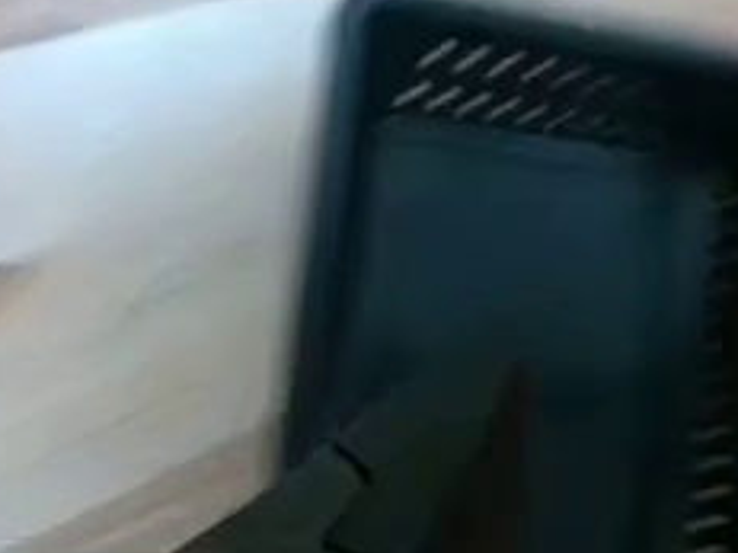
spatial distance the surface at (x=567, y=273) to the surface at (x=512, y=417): 0.16 m
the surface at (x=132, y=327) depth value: 0.24 m
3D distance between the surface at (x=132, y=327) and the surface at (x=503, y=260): 0.08 m
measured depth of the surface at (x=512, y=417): 0.09 m
